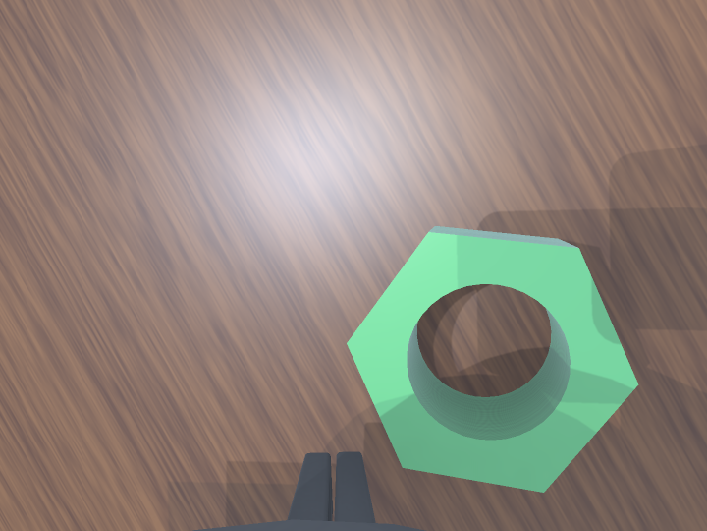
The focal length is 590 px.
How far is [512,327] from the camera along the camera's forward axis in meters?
0.110

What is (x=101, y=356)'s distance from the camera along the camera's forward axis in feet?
0.417

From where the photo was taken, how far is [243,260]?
11.9 cm

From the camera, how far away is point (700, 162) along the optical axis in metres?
0.101

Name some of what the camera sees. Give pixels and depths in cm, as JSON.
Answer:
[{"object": "nut", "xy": [516, 420], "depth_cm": 9.8}]

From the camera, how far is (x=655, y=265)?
4.12 inches

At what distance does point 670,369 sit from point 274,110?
0.286 ft

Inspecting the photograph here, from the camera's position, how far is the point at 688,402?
10.6cm

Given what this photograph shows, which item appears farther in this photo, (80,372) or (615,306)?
(80,372)

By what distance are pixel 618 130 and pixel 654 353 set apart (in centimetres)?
4.0

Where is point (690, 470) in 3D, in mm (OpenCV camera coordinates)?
(61, 37, 107)

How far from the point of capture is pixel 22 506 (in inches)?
5.33

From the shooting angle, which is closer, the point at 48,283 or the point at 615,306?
the point at 615,306

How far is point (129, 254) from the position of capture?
123mm

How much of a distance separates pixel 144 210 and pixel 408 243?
0.055 meters

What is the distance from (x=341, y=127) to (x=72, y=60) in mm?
58

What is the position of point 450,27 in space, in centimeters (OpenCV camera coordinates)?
(1.7, -4.3, 10.6)
